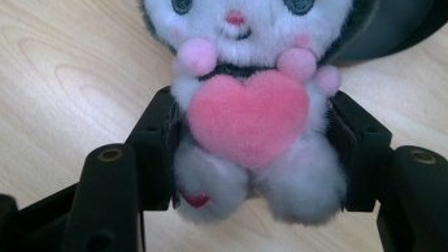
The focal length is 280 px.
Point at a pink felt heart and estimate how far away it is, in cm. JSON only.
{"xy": [247, 116], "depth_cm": 5.9}
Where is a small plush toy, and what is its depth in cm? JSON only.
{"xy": [257, 5], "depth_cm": 5.7}
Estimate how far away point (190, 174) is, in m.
0.068
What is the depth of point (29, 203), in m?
0.177
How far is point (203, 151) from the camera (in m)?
0.066
